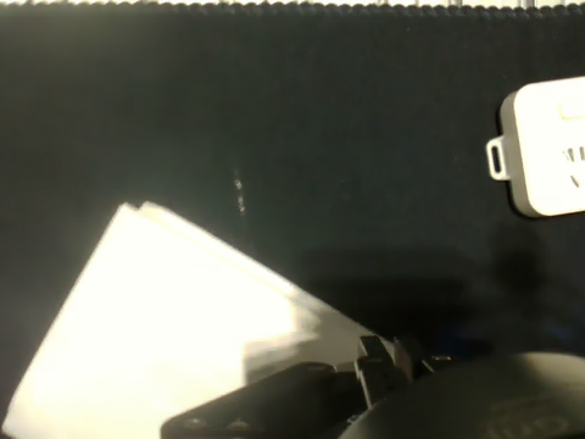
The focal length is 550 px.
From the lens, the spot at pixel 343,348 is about 28.9 centimeters away.
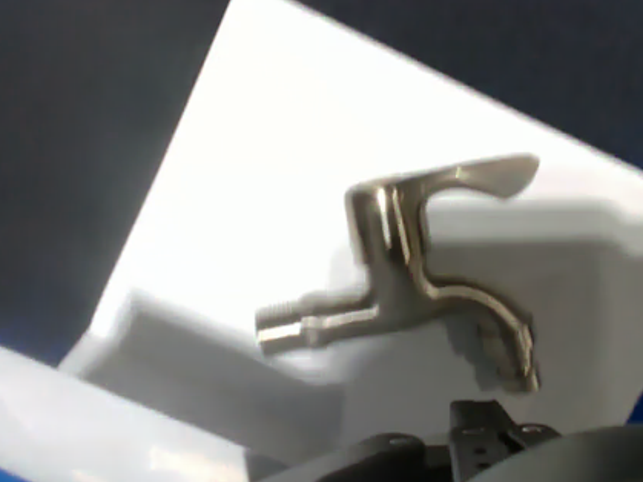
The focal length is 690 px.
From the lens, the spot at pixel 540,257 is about 26.8 centimeters away.
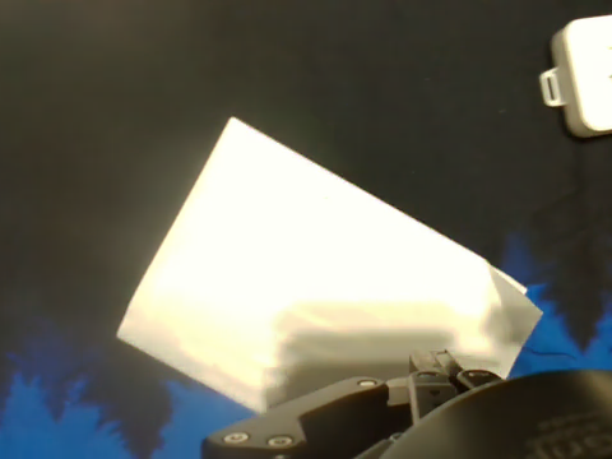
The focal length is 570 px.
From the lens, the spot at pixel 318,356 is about 33.7 centimeters away.
